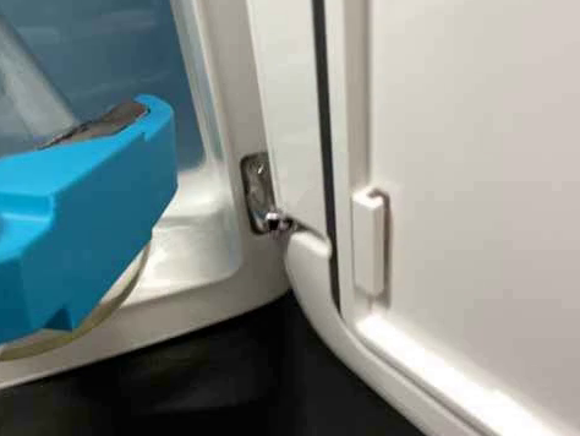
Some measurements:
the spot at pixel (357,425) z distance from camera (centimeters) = 18.3
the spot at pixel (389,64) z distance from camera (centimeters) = 11.9
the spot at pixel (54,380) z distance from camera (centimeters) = 21.0
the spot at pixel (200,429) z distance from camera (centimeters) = 18.8
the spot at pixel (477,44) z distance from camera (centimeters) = 10.1
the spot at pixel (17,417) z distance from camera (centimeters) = 19.9
